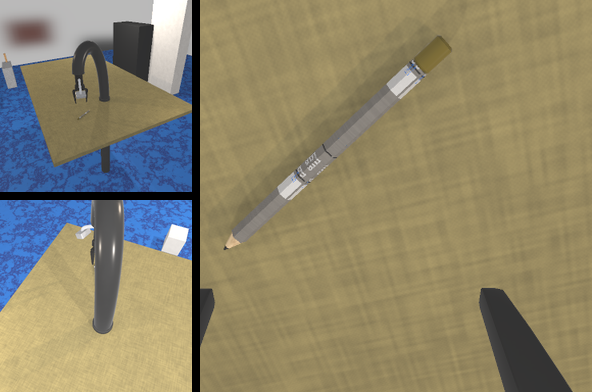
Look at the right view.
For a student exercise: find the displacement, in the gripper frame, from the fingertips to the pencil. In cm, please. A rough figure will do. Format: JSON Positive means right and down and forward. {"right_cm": 0, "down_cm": 0, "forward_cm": 9}
